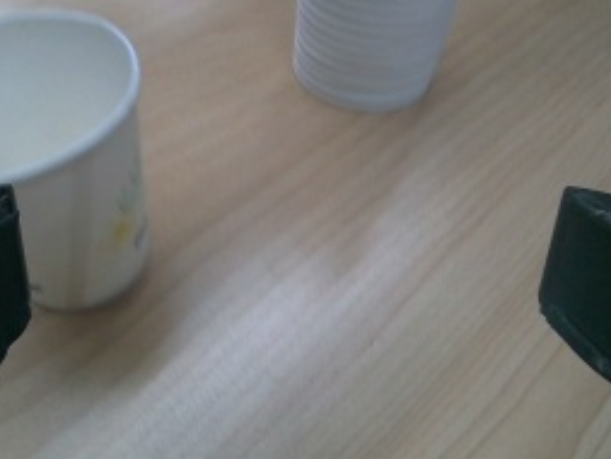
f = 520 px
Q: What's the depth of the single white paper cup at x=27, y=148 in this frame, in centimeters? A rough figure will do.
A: About 17cm from the camera.
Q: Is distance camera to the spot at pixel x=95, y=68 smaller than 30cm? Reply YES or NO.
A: YES
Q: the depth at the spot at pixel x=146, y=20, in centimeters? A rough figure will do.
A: Looks like 29cm.
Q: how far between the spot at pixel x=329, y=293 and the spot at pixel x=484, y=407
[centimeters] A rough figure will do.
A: They're about 6cm apart.
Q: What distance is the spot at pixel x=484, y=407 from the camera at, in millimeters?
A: The spot at pixel x=484, y=407 sits about 176mm away.
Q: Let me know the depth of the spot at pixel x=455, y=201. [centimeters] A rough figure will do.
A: That's 23cm.
